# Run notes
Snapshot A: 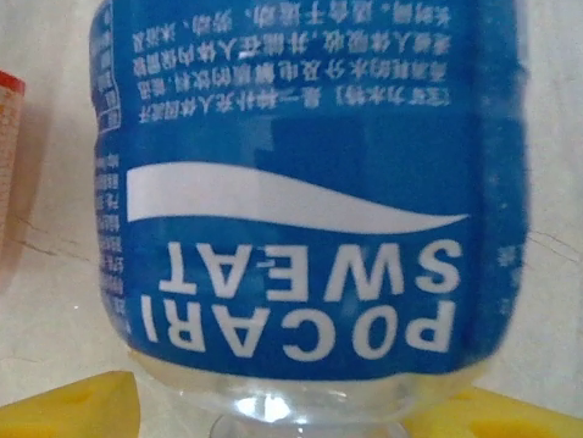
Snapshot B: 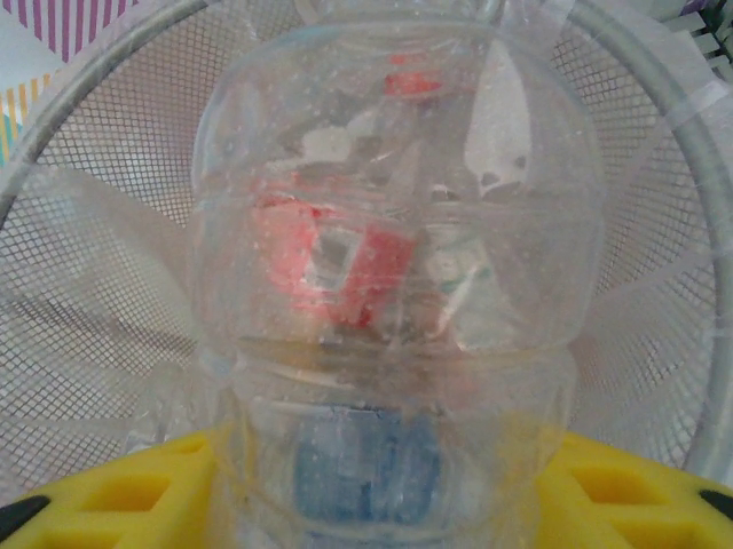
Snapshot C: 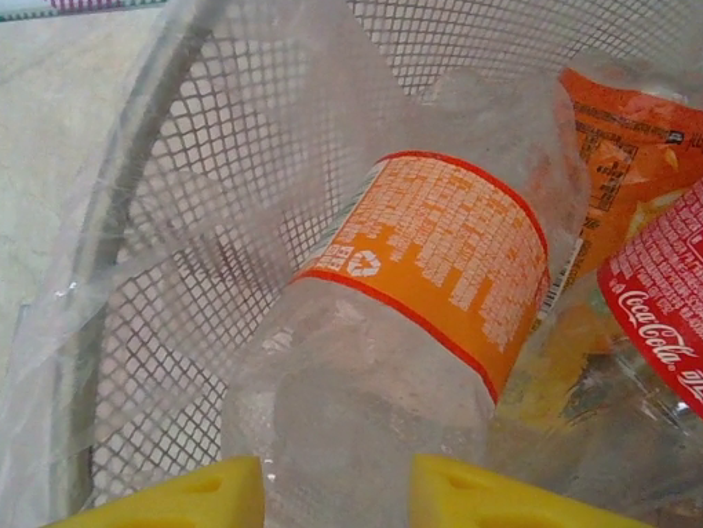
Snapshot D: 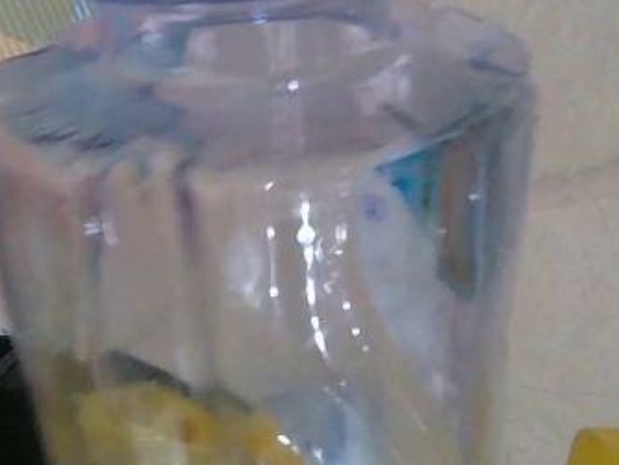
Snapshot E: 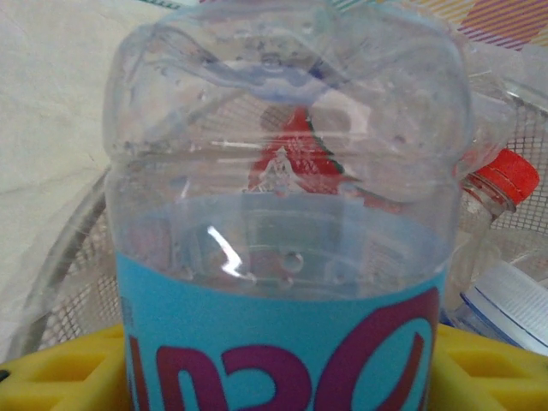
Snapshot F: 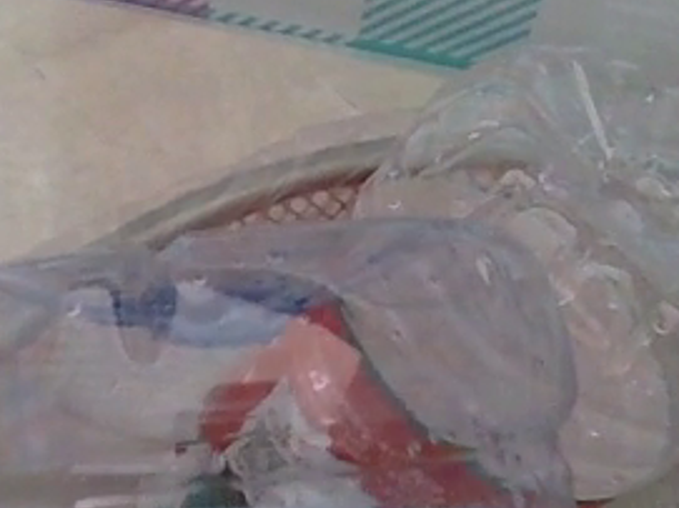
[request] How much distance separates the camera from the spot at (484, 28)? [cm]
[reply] 56
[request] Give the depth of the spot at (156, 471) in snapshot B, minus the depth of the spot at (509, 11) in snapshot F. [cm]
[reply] -48
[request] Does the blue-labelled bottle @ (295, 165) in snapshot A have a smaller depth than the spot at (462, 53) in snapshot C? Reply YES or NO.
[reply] YES
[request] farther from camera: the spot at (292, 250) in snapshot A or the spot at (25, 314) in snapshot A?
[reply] spot at (25, 314) in snapshot A
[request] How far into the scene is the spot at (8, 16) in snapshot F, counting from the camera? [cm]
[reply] 55
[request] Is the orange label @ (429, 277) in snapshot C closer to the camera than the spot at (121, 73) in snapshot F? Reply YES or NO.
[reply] YES
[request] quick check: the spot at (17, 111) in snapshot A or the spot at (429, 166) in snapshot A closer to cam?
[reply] spot at (429, 166) in snapshot A
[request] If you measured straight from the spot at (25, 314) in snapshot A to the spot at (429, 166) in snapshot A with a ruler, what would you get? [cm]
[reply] 10
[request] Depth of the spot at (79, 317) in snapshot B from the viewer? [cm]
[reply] 20
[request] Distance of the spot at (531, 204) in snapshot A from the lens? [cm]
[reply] 12
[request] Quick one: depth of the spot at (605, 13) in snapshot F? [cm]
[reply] 54
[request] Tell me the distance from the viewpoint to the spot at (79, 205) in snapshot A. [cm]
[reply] 11
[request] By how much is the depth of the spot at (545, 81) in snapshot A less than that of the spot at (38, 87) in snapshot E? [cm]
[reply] 32
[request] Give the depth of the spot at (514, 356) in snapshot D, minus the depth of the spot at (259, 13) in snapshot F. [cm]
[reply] -20
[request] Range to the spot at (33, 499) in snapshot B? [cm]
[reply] 6
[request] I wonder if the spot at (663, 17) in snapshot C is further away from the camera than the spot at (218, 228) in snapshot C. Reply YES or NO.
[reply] YES
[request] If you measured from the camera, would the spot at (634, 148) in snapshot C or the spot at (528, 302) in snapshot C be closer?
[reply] spot at (528, 302) in snapshot C
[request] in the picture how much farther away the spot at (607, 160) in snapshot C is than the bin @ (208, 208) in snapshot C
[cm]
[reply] 4
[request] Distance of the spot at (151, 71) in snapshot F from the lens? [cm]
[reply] 54
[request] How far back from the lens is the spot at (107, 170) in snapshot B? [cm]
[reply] 21
